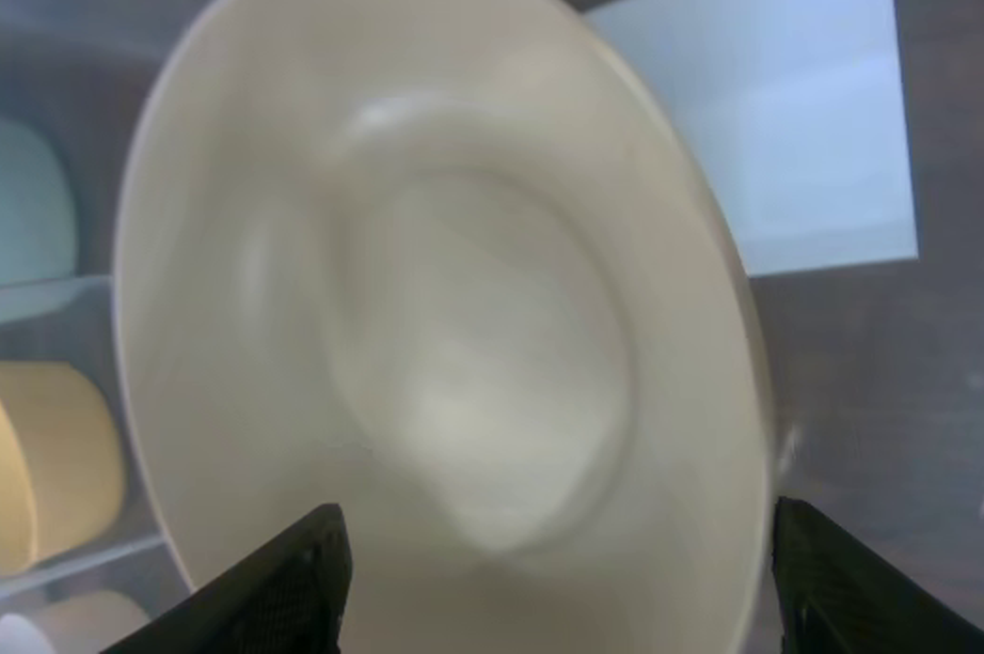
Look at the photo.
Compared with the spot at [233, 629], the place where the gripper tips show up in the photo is higher.
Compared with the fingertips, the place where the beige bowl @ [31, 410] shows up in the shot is higher.
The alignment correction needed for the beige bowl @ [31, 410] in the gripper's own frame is 24.7 centimetres to the left and 9.1 centimetres down.
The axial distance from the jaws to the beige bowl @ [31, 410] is 17.0 centimetres.
